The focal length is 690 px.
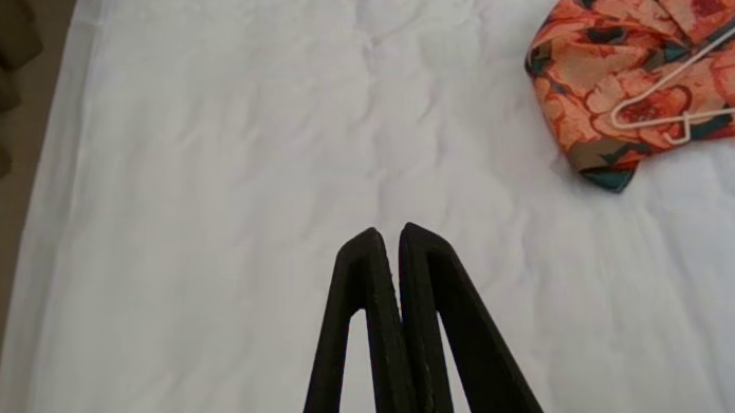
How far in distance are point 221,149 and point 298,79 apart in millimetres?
125

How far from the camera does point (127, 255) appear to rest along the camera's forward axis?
595 mm

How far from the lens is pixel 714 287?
57.8 cm

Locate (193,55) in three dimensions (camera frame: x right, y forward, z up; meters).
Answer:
(-0.201, 0.788, 0.170)

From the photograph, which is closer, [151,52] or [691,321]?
[691,321]

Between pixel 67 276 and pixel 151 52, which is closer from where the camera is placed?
pixel 67 276

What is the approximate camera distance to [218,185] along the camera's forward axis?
0.66m

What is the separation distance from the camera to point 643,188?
640 millimetres

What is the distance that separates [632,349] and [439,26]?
419 millimetres

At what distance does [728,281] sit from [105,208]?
551 millimetres

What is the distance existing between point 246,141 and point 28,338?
0.28 metres

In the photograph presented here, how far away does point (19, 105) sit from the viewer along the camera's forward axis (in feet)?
5.33

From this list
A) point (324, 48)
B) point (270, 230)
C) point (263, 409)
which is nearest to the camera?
point (263, 409)

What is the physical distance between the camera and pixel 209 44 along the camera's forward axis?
798 mm

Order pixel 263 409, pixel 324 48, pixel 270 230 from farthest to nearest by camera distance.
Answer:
1. pixel 324 48
2. pixel 270 230
3. pixel 263 409

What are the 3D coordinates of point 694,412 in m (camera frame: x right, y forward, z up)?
(0.248, 0.521, -0.158)

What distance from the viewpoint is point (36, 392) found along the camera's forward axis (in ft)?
1.65

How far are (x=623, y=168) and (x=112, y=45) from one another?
0.57m

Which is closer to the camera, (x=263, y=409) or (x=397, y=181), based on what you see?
(x=263, y=409)

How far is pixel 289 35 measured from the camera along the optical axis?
0.80 meters

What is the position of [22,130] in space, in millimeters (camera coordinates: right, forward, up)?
(-804, 1570, 176)

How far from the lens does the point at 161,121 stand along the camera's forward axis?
71.5 centimetres

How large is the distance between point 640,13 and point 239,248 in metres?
0.47
